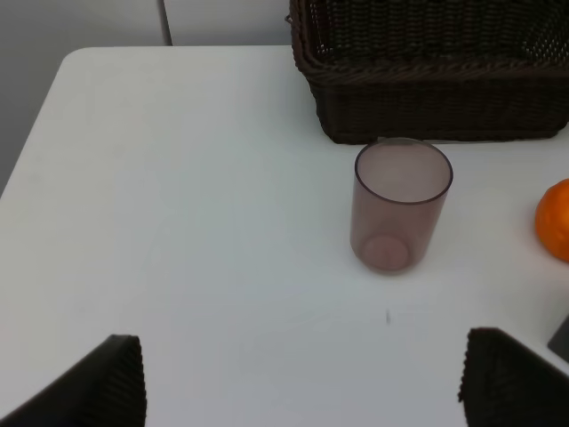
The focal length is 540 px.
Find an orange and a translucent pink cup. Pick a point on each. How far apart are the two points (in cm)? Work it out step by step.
Orange: pixel (552, 213), depth ≈ 43.4 cm
Translucent pink cup: pixel (404, 175), depth ≈ 40.7 cm
Gap across the image ≈ 12.6 cm
Depth gap = 43.4 - 40.7 = 2.7 cm
Straight-line distance = sqrt(gap across the image^2 + depth gap^2) = sqrt(12.6^2 + 2.7^2) = 12.9 cm
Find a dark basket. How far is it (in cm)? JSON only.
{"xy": [459, 70], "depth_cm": 45.4}
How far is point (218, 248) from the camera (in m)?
0.456
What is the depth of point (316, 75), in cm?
46.0
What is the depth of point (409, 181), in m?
0.407
